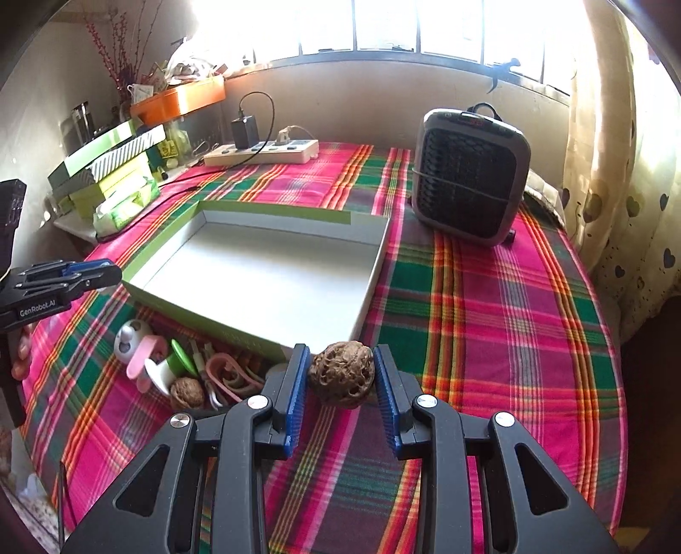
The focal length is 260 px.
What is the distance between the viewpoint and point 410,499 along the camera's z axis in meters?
0.111

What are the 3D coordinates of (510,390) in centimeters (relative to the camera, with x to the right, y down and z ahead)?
(12.4, 7.5, 14.9)

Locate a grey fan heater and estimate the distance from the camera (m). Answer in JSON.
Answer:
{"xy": [469, 174], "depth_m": 0.208}

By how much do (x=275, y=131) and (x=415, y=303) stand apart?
616 mm

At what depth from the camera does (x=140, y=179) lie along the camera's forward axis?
37.4 cm

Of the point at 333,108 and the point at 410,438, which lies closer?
the point at 410,438

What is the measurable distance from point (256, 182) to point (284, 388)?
1.238 feet

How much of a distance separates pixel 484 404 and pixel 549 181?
22.45 inches

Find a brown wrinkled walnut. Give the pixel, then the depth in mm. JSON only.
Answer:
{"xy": [342, 372], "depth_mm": 101}

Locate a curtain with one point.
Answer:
[617, 150]

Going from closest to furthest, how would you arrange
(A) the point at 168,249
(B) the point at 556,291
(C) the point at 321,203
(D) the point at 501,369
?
(D) the point at 501,369 < (B) the point at 556,291 < (A) the point at 168,249 < (C) the point at 321,203

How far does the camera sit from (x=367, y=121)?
0.512 metres

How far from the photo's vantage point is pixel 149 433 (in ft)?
0.442

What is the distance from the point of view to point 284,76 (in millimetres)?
484

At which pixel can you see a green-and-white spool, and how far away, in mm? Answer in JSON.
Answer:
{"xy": [170, 368], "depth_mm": 151}

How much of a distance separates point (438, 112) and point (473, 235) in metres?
0.130

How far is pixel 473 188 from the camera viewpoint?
21.3 centimetres

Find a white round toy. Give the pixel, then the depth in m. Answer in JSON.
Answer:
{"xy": [128, 339], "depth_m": 0.169}

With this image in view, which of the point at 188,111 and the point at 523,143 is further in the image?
the point at 188,111

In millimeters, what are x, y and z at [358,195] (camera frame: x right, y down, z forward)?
(27, -119, 331)

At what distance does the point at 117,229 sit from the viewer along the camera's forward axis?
32.6cm

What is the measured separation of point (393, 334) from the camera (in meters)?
0.190
